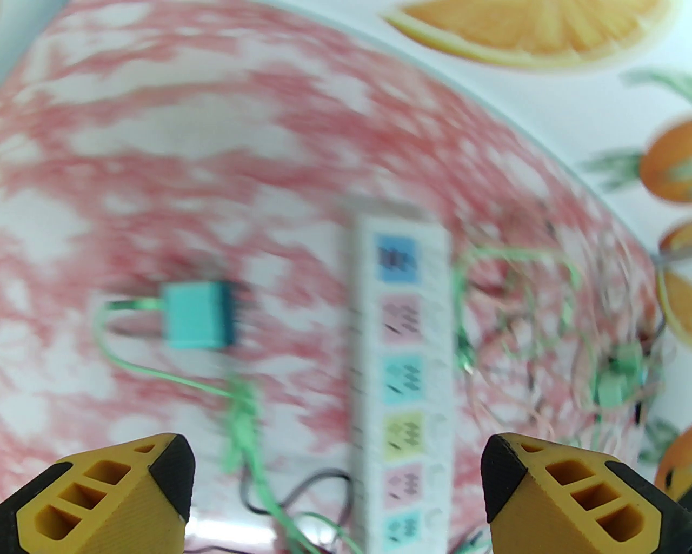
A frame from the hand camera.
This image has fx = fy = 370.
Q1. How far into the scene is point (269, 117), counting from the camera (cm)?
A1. Somewhere near 26.7 centimetres.

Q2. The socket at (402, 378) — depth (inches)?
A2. 9.6 inches from the camera.

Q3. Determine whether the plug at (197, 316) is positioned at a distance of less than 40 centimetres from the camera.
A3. Yes.

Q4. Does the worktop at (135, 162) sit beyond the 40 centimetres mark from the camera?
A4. No.

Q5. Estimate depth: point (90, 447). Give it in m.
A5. Around 0.182 metres.

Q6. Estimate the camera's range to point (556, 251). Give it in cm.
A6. The camera is 38.5 centimetres from point (556, 251).

